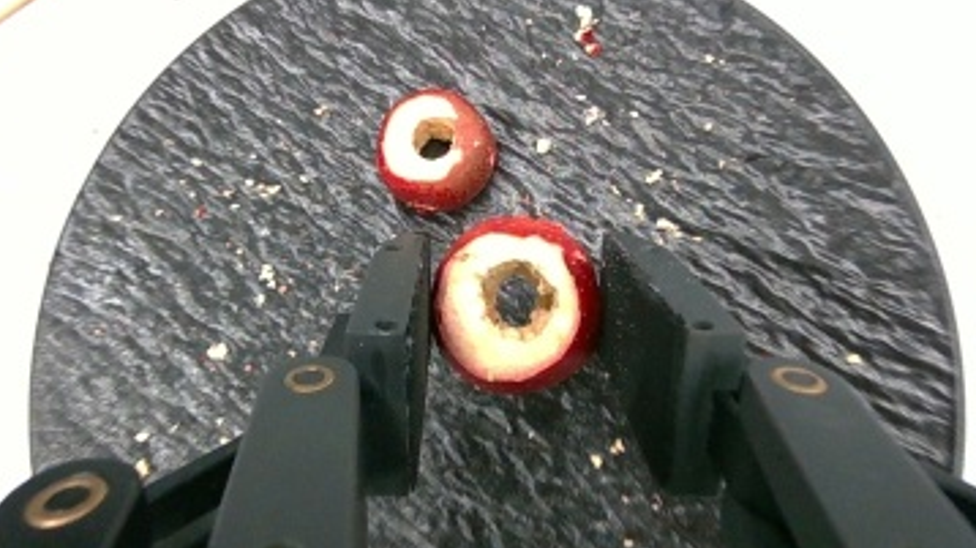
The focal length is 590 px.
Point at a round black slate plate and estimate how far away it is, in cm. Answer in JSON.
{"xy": [235, 214], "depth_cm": 16.1}
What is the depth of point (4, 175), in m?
0.194
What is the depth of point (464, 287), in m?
0.102
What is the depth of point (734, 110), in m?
0.140
